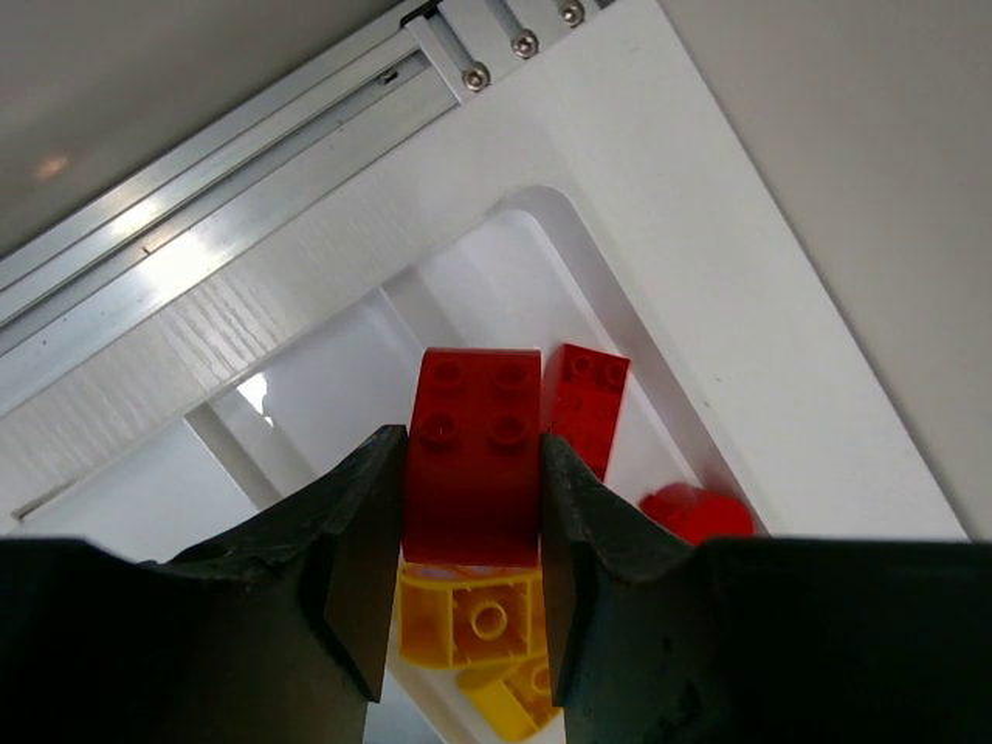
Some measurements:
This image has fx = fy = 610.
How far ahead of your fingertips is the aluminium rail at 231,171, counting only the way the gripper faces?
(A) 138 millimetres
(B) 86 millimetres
A

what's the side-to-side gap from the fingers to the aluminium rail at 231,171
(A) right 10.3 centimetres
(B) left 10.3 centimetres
B

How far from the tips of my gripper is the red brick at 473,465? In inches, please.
0.5 inches

